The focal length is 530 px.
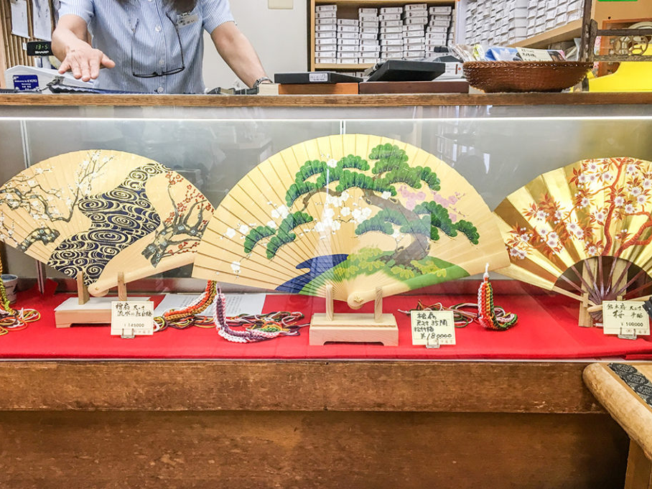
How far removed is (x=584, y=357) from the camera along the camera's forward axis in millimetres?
1373

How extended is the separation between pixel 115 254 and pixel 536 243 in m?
1.24

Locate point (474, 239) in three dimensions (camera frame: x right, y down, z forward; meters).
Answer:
(0.41, -0.01, 1.47)

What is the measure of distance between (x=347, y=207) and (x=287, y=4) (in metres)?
3.70

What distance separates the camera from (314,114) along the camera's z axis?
4.64ft

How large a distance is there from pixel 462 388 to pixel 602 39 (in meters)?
1.04

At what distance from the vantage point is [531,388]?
1.36 meters

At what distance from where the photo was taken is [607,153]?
67.4 inches

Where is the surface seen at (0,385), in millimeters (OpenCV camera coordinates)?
(-831, 361, 1356)

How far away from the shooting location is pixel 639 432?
112 centimetres

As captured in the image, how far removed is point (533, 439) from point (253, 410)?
2.54 feet

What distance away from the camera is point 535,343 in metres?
1.43

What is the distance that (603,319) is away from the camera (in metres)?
1.50

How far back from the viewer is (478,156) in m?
1.68

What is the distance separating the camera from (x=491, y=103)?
1.39m

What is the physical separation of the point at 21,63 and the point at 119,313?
2644mm

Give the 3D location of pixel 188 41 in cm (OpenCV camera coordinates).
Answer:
(-61, -90, 236)

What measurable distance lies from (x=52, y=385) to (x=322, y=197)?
851mm
